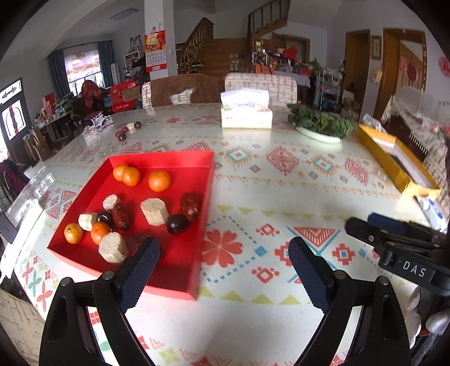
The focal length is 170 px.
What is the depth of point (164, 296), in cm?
15.2
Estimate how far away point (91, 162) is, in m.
0.371
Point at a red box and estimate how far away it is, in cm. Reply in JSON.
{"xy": [175, 276], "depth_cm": 16.8}
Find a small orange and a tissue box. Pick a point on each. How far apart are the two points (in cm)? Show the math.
Small orange: at (158, 179), depth ≈ 25.4 cm
Tissue box: at (247, 115), depth ≈ 42.4 cm
Offset in the image plane ≈ 24.4 cm
Depth offset = 42.4 - 25.4 = 17.0 cm
Straight-line distance = √(offset in the image plane² + depth offset²) = √(24.4² + 17.0²) = 29.7 cm
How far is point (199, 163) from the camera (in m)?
0.313
